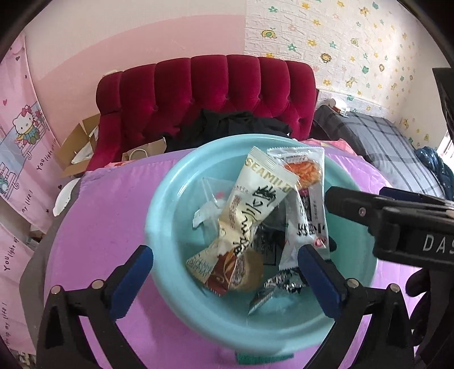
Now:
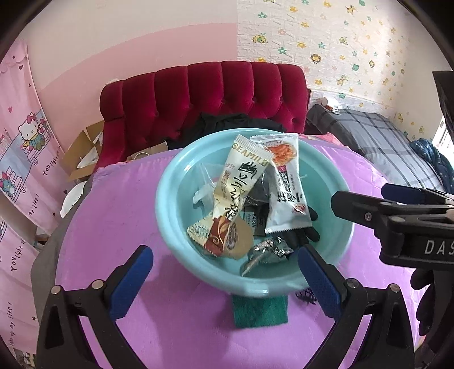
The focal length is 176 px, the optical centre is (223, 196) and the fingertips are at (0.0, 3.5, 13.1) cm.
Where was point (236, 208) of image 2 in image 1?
[247, 243]
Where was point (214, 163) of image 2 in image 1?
[219, 177]
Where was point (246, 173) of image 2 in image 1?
[261, 199]
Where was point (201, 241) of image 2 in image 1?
[202, 278]
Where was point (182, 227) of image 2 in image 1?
[178, 255]
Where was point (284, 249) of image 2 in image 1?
[296, 283]
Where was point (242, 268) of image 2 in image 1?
[249, 306]
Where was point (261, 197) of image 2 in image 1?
[276, 223]
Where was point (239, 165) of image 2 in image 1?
[254, 189]
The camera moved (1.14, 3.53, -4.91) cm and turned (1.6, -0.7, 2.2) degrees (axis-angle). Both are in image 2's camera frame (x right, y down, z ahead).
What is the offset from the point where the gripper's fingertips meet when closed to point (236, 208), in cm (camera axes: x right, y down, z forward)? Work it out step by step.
In image 1: (247, 243)
Lens distortion: small
With the camera's turn undone = (247, 243) rotated by (-1.6, 0.7, -2.2) degrees = (251, 247)
Disparity in y = 247 - 208 = 39 px
Pixels from centre = 247 - 196 = 51 px
Depth = (focal length * move down - pixels from centre * move ahead) / disparity = (176 * 3.53 - 51 * (-4.91)) / 39 = (621.28 - (-250.41)) / 39 = 871.69 / 39 = 22.4 cm
Right of the camera = (x - centre x) * depth / focal length = (236 - 223) * 22.4 / 176 = 1.7 cm
Down from the camera = (y - centre y) * depth / focal length = (208 - 196) * 22.4 / 176 = 1.5 cm
Offset = (right, down, depth) - fingertips = (1.7, 1.5, 22.4) - (0.0, 3.5, 13.1) = (1.7, -2.0, 9.3) cm
If I closed now, would that point be between the fingertips? no
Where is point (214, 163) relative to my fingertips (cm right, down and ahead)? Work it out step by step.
In image 1: (219, 177)
Lens distortion: small
With the camera's turn undone = (219, 177) rotated by (-1.6, 0.7, -2.2) degrees = (221, 182)
Disparity in y = 182 - 163 = 19 px
Pixels from centre = 182 - 196 = -14 px
Depth = (focal length * move down - pixels from centre * move ahead) / disparity = (176 * 3.53 - (-14) * (-4.91)) / 19 = (621.28 - 68.74) / 19 = 552.54 / 19 = 29.1 cm
Right of the camera = (x - centre x) * depth / focal length = (214 - 223) * 29.1 / 176 = -1.5 cm
Down from the camera = (y - centre y) * depth / focal length = (163 - 196) * 29.1 / 176 = -5.5 cm
Offset = (right, down, depth) - fingertips = (-1.5, -5.5, 29.1) - (0.0, 3.5, 13.1) = (-1.5, -9.0, 16.0) cm
If I closed now, would that point be between the fingertips? no
